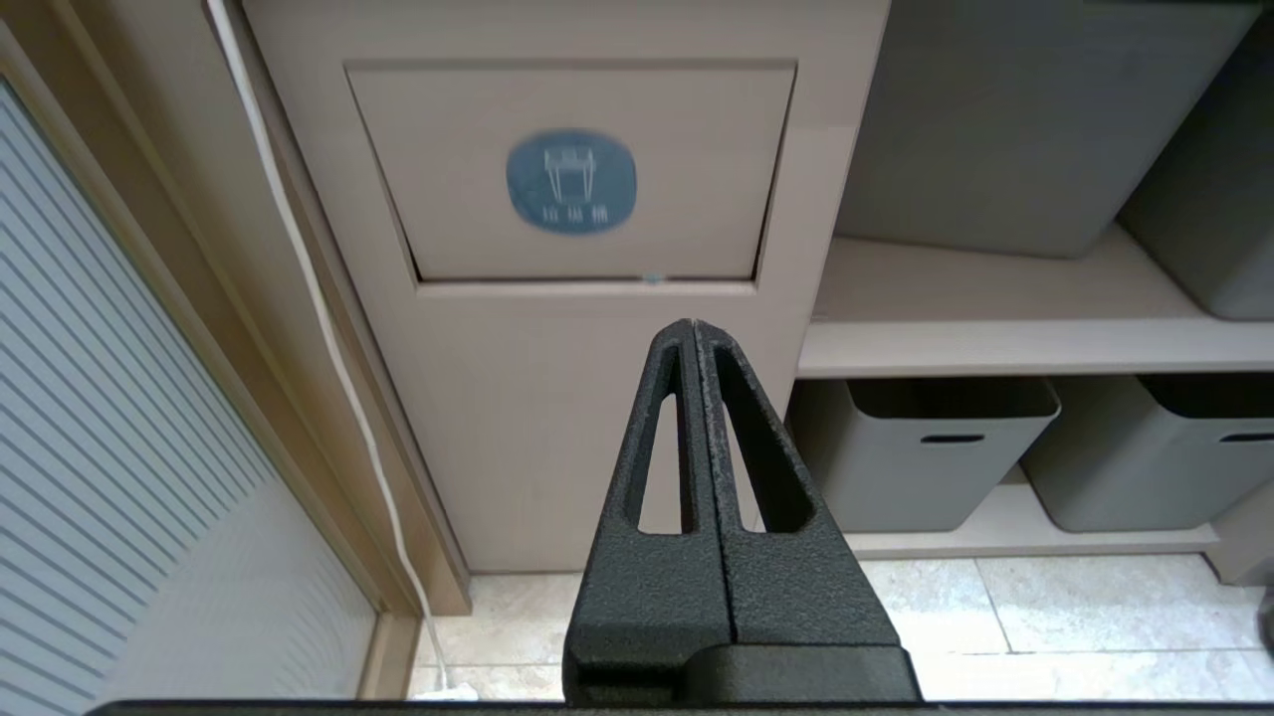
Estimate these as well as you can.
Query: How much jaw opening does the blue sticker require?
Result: About 9.8 cm.
